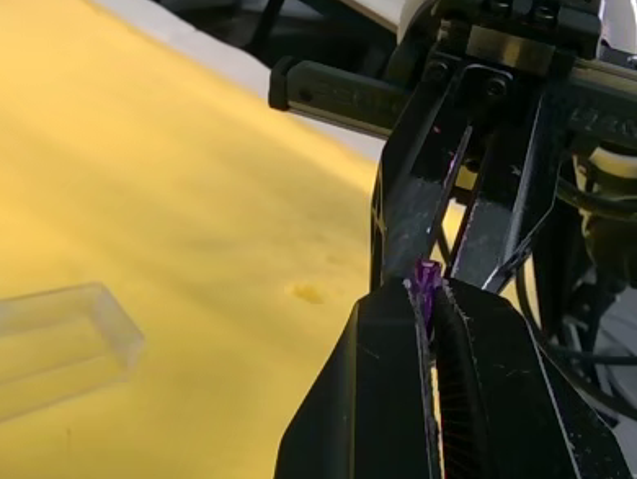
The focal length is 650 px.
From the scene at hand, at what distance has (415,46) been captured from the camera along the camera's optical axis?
0.16m

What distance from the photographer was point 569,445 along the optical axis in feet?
0.20

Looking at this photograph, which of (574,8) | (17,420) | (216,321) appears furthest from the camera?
(216,321)

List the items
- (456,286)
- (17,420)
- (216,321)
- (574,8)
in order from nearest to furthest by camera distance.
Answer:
1. (456,286)
2. (574,8)
3. (17,420)
4. (216,321)

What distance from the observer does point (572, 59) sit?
0.13 meters

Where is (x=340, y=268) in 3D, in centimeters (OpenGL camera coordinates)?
(1.4, -1.8, -40.9)

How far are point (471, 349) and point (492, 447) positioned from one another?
1.4 centimetres

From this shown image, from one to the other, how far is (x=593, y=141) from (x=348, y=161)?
1.348 ft

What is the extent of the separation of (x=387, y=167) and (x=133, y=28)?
1.697 feet

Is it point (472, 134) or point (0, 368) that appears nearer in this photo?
point (472, 134)

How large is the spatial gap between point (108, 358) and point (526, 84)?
0.675 ft

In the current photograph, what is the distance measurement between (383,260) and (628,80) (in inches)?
2.73

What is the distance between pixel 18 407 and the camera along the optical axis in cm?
23.9

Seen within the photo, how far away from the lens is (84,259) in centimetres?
31.5

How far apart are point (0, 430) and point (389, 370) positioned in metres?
0.21

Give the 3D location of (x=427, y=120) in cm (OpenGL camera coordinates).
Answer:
(2.4, 2.7, -14.3)

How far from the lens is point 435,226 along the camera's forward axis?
125 mm

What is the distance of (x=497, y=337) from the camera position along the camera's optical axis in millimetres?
75

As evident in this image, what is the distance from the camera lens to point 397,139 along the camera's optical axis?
13.9cm

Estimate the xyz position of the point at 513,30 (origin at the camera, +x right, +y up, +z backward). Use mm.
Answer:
(41, 44, -133)

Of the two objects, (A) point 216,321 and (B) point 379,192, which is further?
(A) point 216,321

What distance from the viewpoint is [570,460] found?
60mm

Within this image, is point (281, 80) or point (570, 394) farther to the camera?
point (281, 80)
